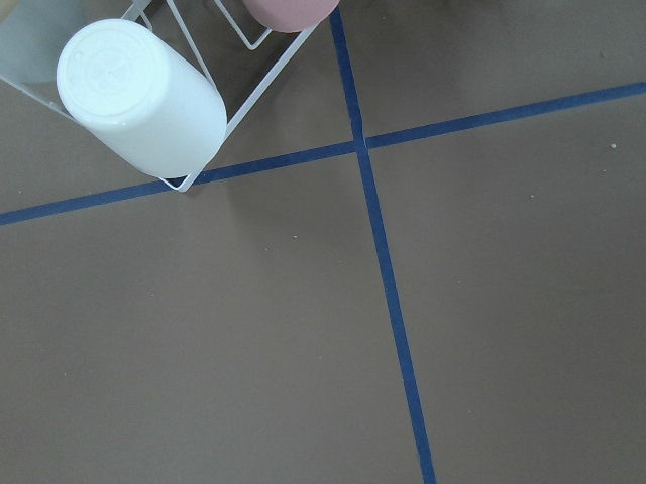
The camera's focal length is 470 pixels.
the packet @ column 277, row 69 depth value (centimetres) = Not in frame
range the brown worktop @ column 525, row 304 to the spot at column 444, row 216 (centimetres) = 9.4
